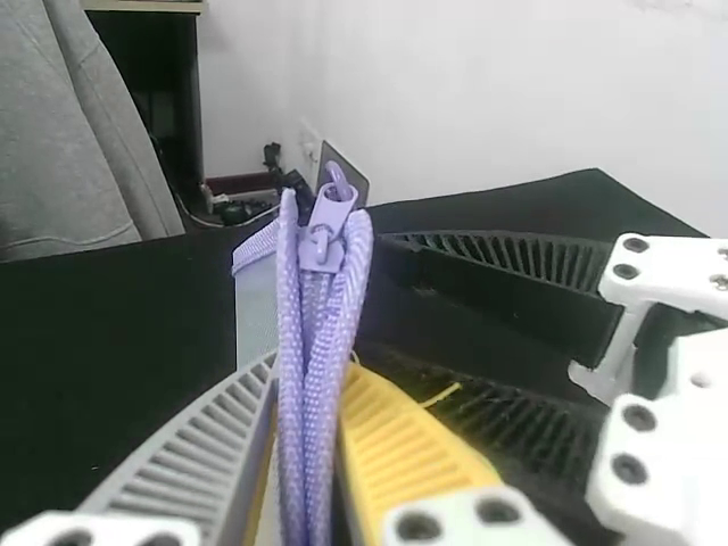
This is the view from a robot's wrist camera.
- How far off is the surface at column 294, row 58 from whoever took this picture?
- About 155.3cm
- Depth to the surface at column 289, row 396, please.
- About 10.6cm
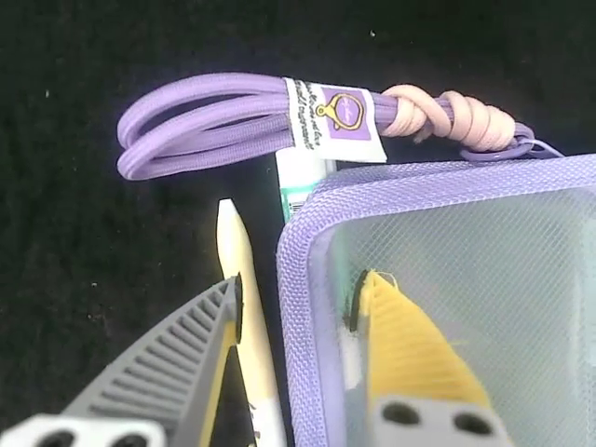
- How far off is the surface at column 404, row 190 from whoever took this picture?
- About 13.2cm
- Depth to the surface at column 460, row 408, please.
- About 7.8cm
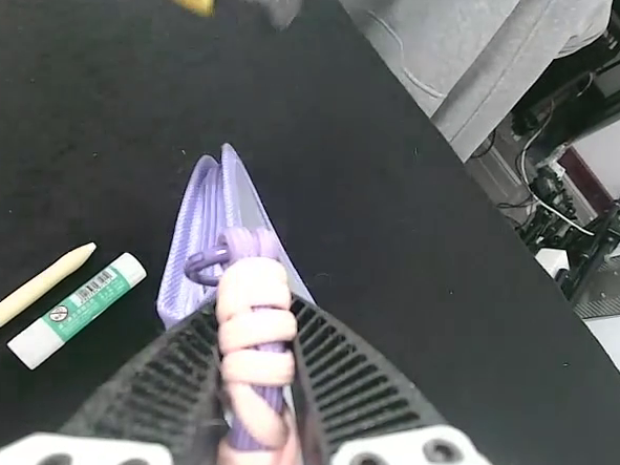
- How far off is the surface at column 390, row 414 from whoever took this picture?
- About 8.6cm
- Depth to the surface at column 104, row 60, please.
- About 34.7cm
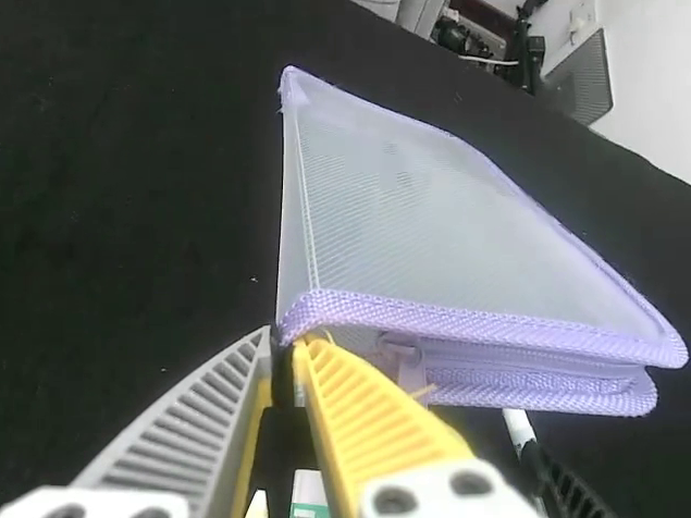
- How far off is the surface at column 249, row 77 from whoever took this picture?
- About 28.7cm
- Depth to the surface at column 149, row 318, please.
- About 21.9cm
